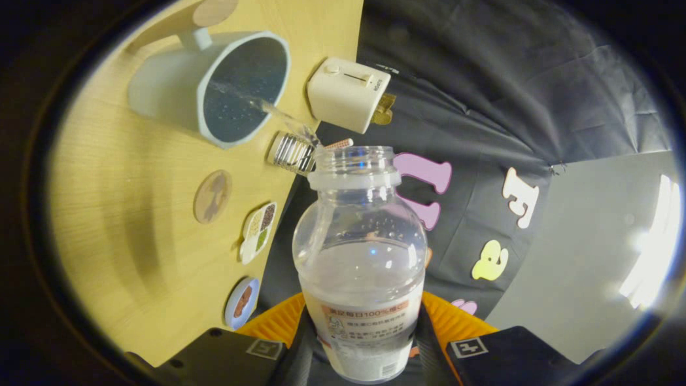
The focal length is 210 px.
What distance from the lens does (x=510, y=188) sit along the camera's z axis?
92.0 cm

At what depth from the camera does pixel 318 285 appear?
0.09m

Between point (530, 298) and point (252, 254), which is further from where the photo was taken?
point (530, 298)

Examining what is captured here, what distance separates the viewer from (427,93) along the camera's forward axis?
0.88m

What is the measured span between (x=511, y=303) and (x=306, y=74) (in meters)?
1.72

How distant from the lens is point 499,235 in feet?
3.01

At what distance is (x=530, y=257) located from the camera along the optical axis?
91.7 cm

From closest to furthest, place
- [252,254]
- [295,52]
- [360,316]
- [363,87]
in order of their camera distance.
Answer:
1. [360,316]
2. [295,52]
3. [363,87]
4. [252,254]

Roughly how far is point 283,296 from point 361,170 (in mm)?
905

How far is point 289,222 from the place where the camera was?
0.82m

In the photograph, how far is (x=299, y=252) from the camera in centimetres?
9.7

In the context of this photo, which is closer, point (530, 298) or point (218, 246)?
point (218, 246)

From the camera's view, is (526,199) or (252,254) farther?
(526,199)

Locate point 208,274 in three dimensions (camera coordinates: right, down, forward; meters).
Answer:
(-0.239, 0.153, 0.291)

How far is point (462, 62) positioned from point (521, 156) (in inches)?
29.36

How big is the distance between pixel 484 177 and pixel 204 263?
3.758 ft

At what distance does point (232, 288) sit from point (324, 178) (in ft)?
1.60

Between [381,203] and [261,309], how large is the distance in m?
0.97

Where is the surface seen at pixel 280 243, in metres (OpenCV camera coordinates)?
(-0.255, 0.226, 0.811)

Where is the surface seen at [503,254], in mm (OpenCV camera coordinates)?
(909, 392, 923)

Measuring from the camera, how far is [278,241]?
811mm

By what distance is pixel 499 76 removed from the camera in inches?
23.31

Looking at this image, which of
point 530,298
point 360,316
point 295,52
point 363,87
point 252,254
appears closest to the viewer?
point 360,316
